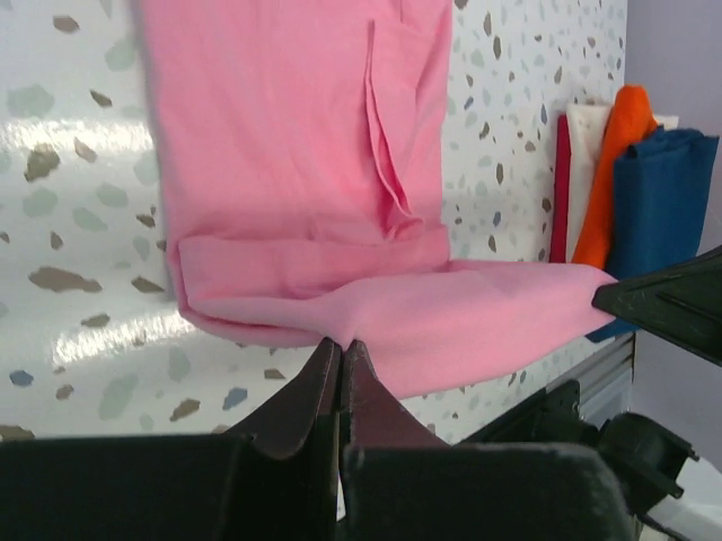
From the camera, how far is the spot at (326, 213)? 30.9 cm
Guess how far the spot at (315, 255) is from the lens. 29.9 cm
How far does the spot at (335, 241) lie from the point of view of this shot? 31.4 cm
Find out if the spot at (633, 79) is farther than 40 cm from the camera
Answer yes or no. yes
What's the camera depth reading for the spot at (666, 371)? 67.8 cm
